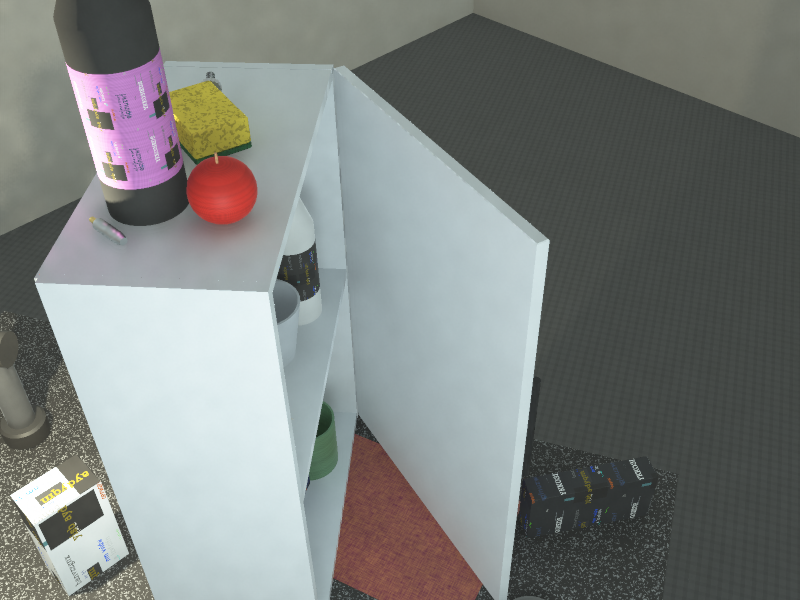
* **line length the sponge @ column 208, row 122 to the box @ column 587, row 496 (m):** 0.72
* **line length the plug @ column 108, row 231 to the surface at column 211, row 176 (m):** 0.11
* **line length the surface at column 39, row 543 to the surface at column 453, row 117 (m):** 3.01
